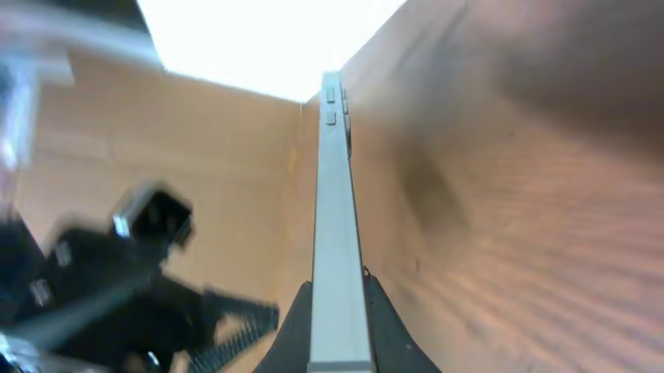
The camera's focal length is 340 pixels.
z offset the spot at pixel (203, 15) from the spot at pixel (617, 241):
39.4cm
camera range to the phone at (332, 197):
10.6cm
estimated depth of the spot at pixel (392, 285):
34.1cm
camera proximity the spot at pixel (434, 105) vs the spot at pixel (189, 15):
The spot at pixel (434, 105)
measured depth of the spot at pixel (629, 194):
15.8cm
distance camera to the spot at pixel (510, 237):
21.6cm
the spot at pixel (434, 105) to the phone at (332, 197) straight line:
25.1cm
